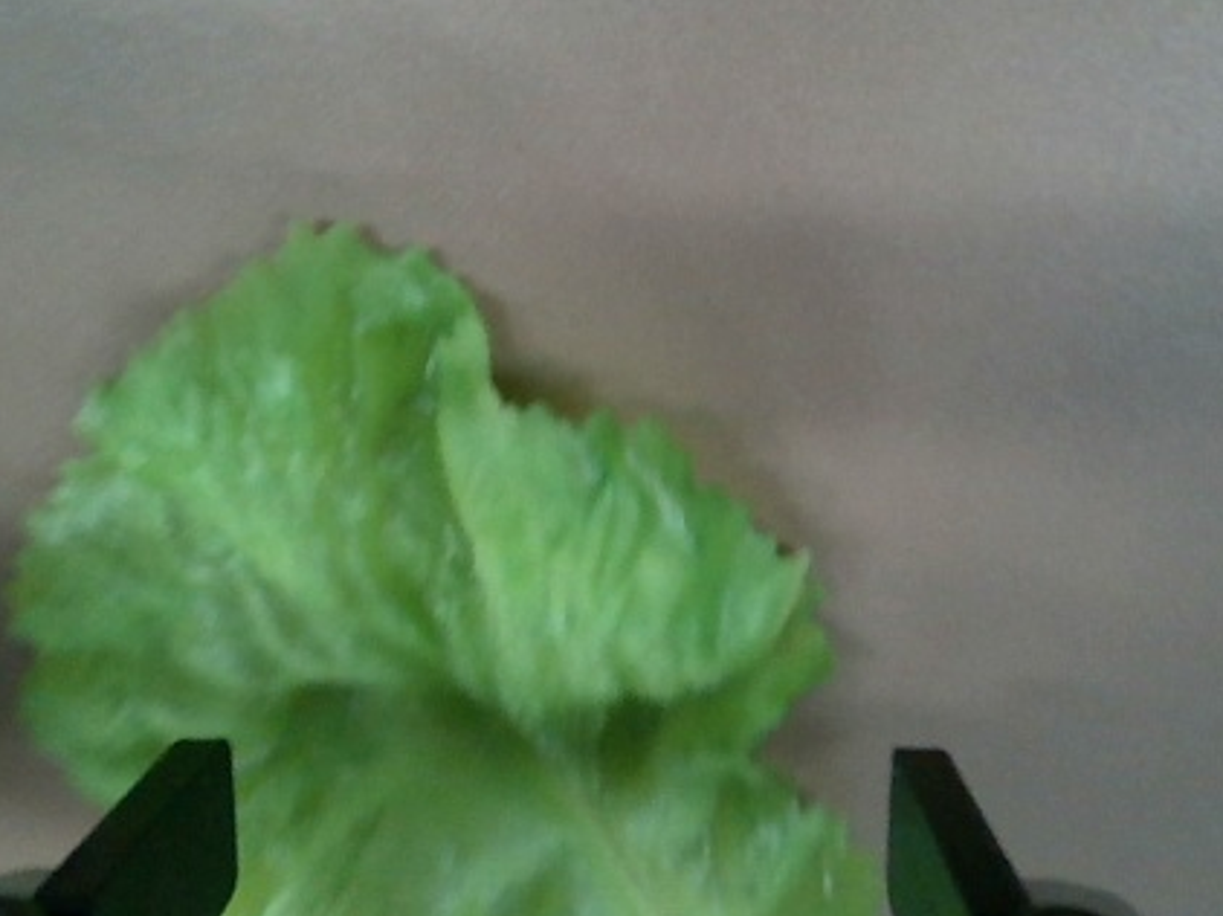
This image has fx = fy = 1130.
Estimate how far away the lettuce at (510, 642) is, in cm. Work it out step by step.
Real span ≈ 12.2 cm
Edges: (30, 642), (824, 642)
Span in the image = 824 - 30 = 794 px
Distance from the camera = focal length · real span / span in the image = 1130 · 12.2 / 794 = 17.4 cm
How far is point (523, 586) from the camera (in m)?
0.151
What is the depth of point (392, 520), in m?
0.159
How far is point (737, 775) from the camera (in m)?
0.170
